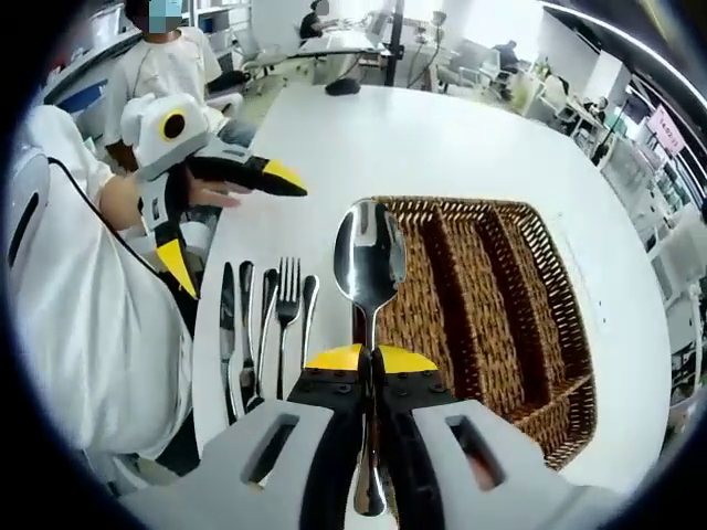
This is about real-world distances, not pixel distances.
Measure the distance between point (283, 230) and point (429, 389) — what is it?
24.4cm

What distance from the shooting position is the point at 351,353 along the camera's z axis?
0.10 m

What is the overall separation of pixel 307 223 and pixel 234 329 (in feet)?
0.49

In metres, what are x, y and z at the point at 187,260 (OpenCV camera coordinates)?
(-0.129, 0.008, 0.132)

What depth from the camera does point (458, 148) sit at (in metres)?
0.40

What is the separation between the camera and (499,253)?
259 millimetres

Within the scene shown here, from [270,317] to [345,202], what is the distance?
170 mm

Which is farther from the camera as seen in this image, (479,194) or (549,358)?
(479,194)

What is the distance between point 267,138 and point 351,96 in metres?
0.26

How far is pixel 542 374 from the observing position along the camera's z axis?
166 mm

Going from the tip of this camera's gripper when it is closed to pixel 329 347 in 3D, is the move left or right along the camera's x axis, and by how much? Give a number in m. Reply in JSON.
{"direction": "left", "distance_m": 0.046}

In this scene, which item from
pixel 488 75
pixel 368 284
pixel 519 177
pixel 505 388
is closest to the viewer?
pixel 368 284

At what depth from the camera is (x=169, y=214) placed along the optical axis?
6.02 inches

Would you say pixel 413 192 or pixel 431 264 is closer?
pixel 431 264

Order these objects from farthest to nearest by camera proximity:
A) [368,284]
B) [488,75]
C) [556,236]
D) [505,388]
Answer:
[488,75] → [556,236] → [505,388] → [368,284]

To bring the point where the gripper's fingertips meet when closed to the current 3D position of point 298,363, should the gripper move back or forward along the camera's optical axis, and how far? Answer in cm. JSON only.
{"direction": "forward", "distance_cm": 6.4}

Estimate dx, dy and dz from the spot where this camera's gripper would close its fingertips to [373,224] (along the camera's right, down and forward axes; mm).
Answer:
(-7, -70, 15)

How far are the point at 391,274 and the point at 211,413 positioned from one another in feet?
0.73

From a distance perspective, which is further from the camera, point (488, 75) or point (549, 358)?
point (488, 75)

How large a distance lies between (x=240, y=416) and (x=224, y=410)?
0.058 ft

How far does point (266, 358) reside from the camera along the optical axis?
19.0cm

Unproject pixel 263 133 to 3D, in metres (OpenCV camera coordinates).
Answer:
(-0.201, -0.225, 0.384)

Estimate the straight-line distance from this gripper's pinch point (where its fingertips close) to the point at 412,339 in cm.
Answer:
9.2

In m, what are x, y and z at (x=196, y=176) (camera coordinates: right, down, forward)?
(-0.176, -0.075, 0.186)

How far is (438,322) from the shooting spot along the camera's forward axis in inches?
8.57

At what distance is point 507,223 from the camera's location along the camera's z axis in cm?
28.9

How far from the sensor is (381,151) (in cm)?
36.8
